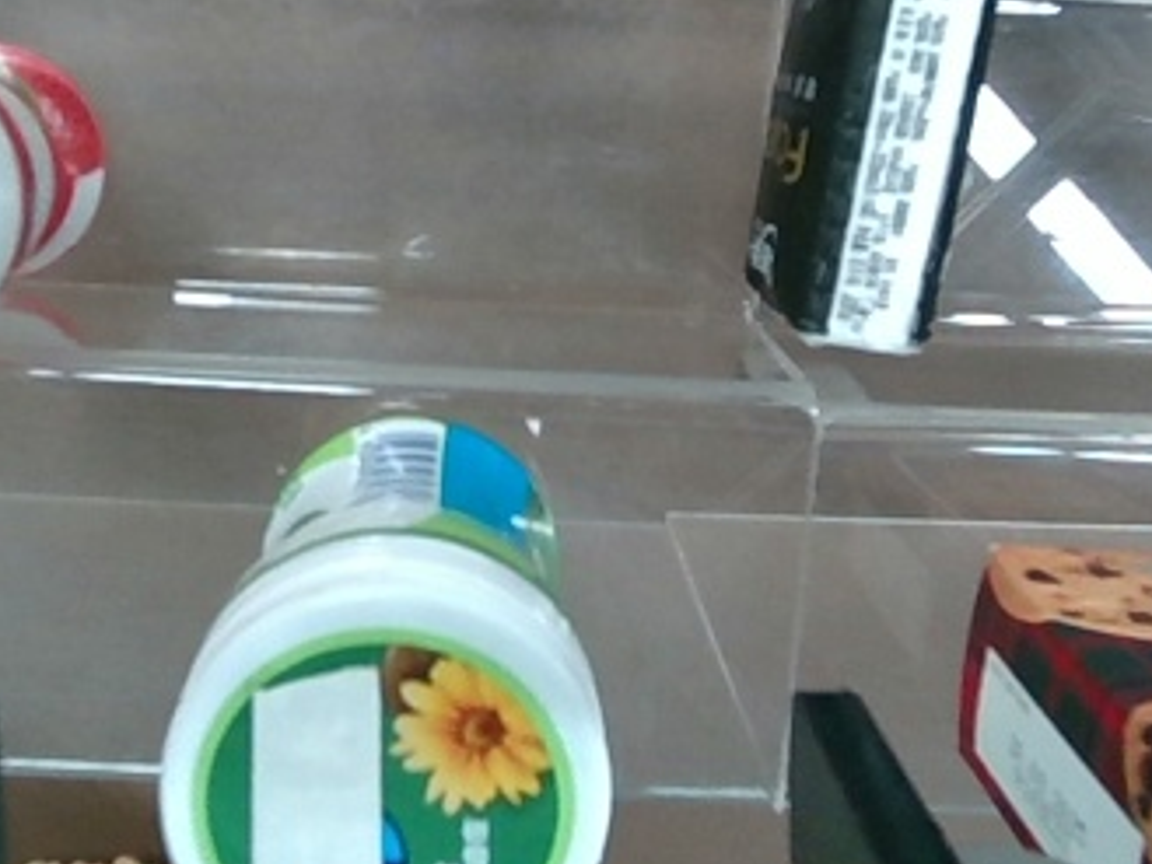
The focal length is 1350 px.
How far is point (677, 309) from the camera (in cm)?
38.7
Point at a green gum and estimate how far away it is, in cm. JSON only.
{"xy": [393, 774], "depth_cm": 16.0}
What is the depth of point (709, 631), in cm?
28.8
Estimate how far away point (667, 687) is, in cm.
27.8
